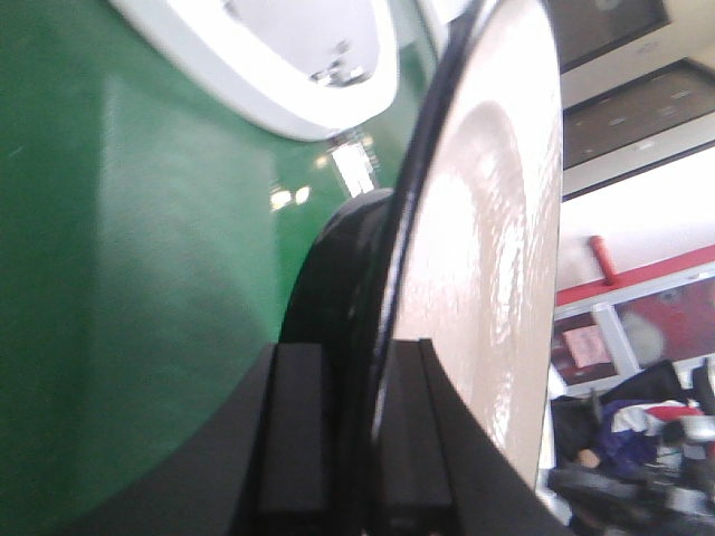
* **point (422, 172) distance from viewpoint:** 10.2 cm
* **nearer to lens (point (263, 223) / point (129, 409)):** point (129, 409)
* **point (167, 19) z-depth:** 36.6 cm
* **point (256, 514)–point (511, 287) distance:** 18.5 cm
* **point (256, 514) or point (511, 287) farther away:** point (511, 287)
